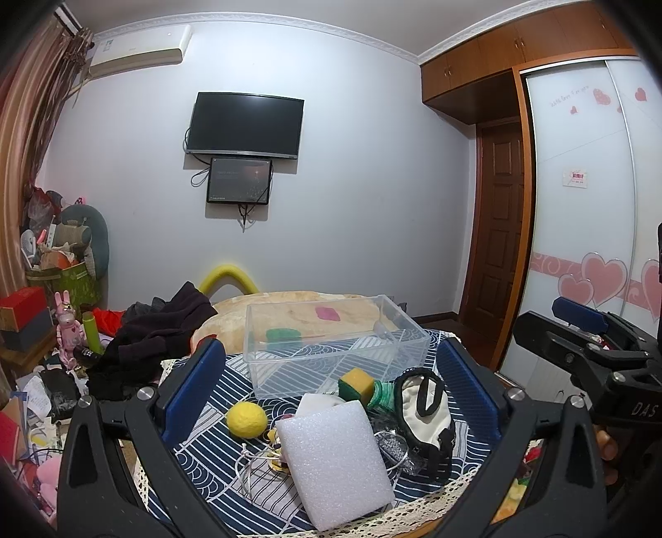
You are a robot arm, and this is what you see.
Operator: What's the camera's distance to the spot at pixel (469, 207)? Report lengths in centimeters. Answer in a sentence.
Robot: In this image, the depth of the spot at pixel (469, 207) is roughly 220.3 cm.
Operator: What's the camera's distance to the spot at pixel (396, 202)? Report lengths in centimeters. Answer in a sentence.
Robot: In this image, the depth of the spot at pixel (396, 202) is roughly 191.8 cm.
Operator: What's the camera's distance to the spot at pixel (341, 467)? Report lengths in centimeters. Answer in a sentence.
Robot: In this image, the depth of the spot at pixel (341, 467) is roughly 16.1 cm.
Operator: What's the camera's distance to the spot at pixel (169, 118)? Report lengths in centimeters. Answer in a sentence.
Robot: In this image, the depth of the spot at pixel (169, 118) is roughly 120.5 cm.
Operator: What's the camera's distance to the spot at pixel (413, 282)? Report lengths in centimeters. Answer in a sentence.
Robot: In this image, the depth of the spot at pixel (413, 282) is roughly 215.3 cm.
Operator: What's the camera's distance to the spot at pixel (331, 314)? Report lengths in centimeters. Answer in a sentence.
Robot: In this image, the depth of the spot at pixel (331, 314) is roughly 45.8 cm.
